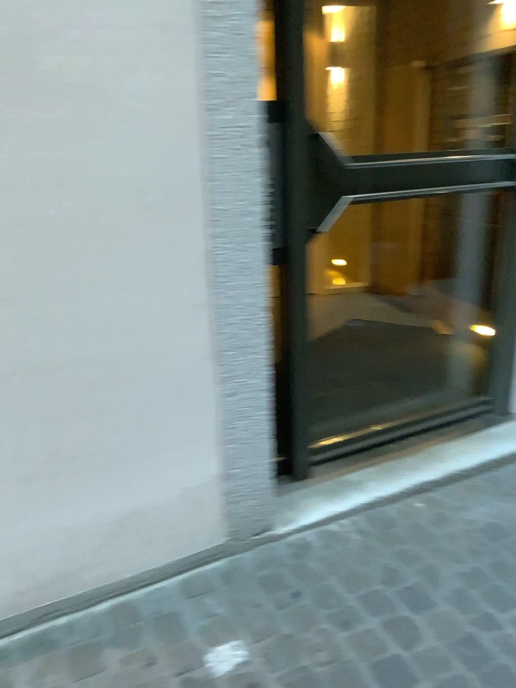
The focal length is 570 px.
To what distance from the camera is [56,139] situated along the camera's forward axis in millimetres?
1237

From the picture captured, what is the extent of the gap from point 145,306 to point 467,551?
1.27m

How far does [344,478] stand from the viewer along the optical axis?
2.09m

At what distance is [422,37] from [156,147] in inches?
137

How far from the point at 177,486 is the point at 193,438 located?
0.15 metres

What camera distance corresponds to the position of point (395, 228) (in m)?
4.37

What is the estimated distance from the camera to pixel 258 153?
4.78 ft

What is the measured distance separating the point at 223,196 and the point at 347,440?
1.27 metres

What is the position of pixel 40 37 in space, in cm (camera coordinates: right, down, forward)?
(-44, -61, 117)

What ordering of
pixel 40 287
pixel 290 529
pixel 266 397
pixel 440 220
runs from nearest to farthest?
1. pixel 40 287
2. pixel 266 397
3. pixel 290 529
4. pixel 440 220

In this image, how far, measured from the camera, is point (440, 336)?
3729 mm

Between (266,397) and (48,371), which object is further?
(266,397)

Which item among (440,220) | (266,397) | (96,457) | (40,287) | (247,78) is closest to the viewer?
(40,287)

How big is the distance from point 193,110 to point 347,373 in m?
2.03

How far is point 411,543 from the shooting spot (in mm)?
1840

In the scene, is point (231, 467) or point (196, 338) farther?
point (231, 467)

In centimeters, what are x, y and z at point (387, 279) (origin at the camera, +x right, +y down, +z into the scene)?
(108, -47, 474)

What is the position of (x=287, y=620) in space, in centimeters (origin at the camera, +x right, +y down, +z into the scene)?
(8, 76, 153)

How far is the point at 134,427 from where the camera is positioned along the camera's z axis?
1.50 m

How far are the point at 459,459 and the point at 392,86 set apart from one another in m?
3.37

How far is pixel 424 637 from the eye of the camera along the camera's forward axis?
4.90ft

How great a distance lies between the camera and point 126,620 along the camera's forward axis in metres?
1.54

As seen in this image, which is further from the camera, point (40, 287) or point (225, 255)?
point (225, 255)
